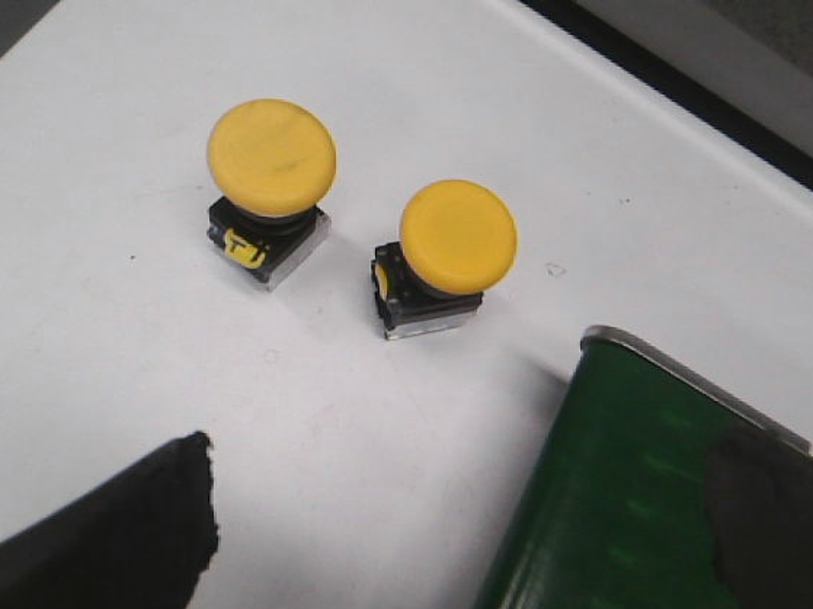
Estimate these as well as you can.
**Looking at the yellow button at 269,148, how wide is it, in inches? Tell me briefly.**
Somewhere near 1.5 inches.

